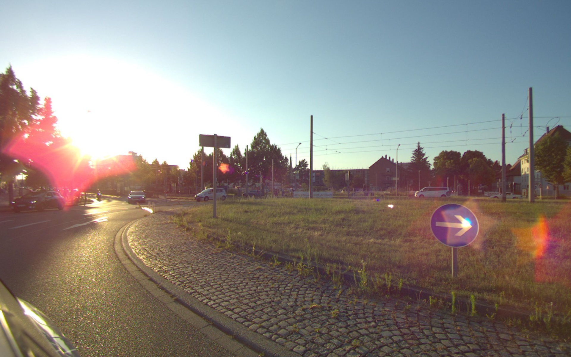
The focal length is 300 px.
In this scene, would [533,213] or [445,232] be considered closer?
[445,232]

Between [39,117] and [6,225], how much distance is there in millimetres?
21539

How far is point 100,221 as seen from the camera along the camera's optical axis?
43.4 ft

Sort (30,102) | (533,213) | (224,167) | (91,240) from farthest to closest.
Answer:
(224,167) → (30,102) → (533,213) → (91,240)

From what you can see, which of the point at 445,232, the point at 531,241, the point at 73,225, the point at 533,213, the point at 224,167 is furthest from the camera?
the point at 224,167

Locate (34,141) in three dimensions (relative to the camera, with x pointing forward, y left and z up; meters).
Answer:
(28.18, 23.46, 3.32)

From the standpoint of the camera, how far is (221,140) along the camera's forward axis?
459 inches

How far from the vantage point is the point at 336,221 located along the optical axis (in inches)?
368

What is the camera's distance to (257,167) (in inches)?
2646

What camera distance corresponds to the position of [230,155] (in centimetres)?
7642

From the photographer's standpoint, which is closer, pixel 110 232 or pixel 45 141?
pixel 110 232

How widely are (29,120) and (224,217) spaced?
94.9 feet

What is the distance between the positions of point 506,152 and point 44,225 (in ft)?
121

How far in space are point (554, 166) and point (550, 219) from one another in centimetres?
6108

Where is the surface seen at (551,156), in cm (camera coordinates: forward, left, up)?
(5563, -5066, 382)

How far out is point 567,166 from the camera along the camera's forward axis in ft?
155

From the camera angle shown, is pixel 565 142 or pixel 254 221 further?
pixel 565 142

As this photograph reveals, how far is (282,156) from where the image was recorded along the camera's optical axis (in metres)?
68.7

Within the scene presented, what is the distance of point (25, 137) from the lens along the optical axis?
27.1 metres

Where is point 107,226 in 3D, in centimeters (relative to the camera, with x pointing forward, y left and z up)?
(1134, 664, -183)

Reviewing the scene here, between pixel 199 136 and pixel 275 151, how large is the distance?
57.3m

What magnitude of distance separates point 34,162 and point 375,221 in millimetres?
33041

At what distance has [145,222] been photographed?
11.9 m
